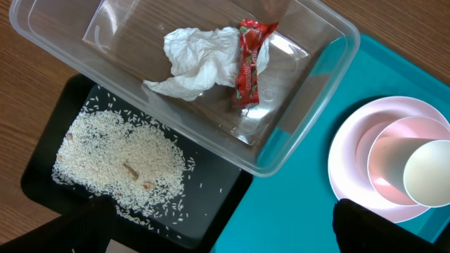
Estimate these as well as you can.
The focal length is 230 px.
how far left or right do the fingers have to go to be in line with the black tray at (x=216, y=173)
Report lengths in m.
left by 0.015 meters
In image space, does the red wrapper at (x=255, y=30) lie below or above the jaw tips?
above
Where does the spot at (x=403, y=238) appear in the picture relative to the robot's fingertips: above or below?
below
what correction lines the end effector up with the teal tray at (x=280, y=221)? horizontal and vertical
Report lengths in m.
right by 0.084 meters, then down by 0.215 meters
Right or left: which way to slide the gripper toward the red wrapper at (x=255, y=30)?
right
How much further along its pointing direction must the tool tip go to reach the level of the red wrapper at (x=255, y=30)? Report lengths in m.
about 0.254 meters
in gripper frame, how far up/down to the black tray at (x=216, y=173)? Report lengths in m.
down by 0.140 meters
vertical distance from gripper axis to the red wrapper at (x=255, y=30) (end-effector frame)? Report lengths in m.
up by 0.055 meters
